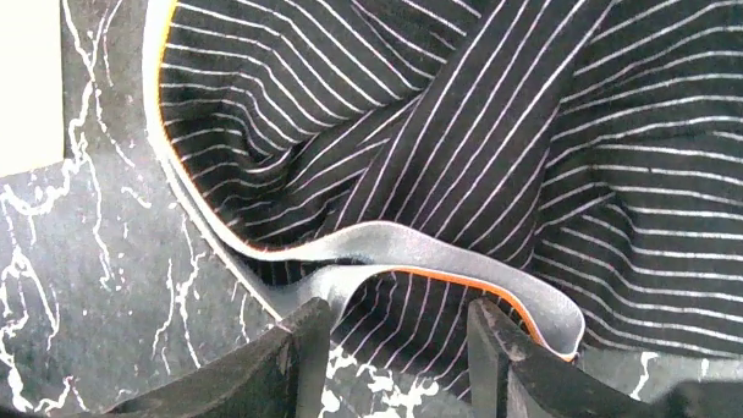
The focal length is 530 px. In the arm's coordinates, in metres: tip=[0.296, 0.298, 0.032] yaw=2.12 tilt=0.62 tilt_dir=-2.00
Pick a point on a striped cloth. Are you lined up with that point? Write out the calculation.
Striped cloth: at (637, 116)
Where the gripper would land if lowered vertically: (412, 291)
Error right in the picture ≈ 0.056 m
Error up in the picture ≈ 0.054 m
Picture right, in the arm's axes = (cos(yaw), sin(yaw)) = (cos(2.12), sin(2.12)) = (-0.522, 0.853)
Picture up, in the arm's axes = (-sin(yaw), cos(yaw)) = (-0.853, -0.522)
Move = error right × picture right + error up × picture up = 0.056 × (-0.522, 0.853) + 0.054 × (-0.853, -0.522) = (-0.075, 0.020) m
Goal = tip + move = (0.296, 0.298) + (-0.075, 0.020) = (0.221, 0.318) m
Length of the move = √((-0.075)² + 0.020²) = 0.078 m
Lined up (within 0.02 m)? 0.078 ≥ 0.02, so no
